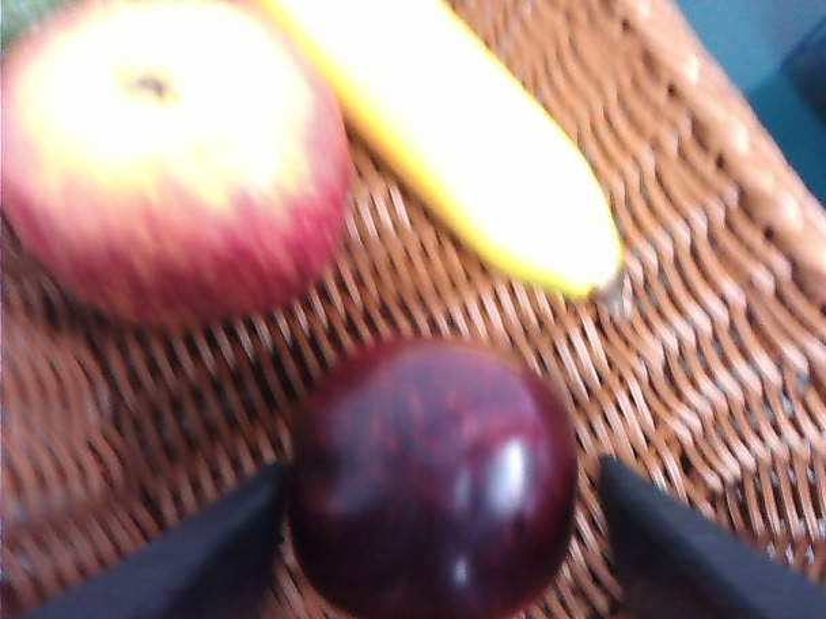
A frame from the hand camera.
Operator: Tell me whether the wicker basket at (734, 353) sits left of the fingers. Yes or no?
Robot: No.
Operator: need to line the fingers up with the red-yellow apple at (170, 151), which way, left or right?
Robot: Left.
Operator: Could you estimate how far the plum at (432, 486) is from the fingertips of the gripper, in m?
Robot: About 0.024 meters.
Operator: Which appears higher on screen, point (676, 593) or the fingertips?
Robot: The fingertips.
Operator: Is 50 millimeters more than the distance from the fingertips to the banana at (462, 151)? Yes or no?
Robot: No.
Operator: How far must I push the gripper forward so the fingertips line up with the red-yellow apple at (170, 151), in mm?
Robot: About 8 millimeters.
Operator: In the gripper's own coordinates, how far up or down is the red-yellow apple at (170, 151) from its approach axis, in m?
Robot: Up: 0.062 meters.
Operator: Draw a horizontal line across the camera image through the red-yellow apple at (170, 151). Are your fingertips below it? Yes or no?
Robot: Yes.
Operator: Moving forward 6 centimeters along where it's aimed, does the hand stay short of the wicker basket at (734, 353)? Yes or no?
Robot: No.
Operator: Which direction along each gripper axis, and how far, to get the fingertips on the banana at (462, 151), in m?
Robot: Right: 0.003 meters, up: 0.059 meters, forward: 0.049 meters.
